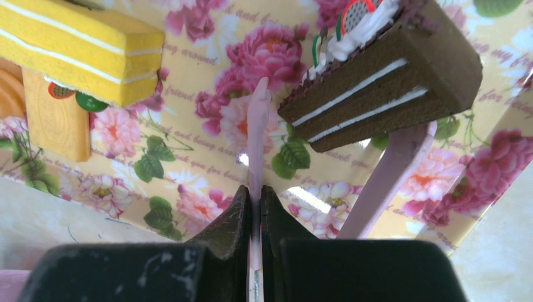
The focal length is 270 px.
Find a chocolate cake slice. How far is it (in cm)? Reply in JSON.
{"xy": [404, 82], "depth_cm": 7.6}
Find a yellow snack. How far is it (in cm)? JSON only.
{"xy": [91, 47], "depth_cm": 10.8}
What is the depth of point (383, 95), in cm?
8.3
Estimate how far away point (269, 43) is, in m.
0.119
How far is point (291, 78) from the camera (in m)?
0.124
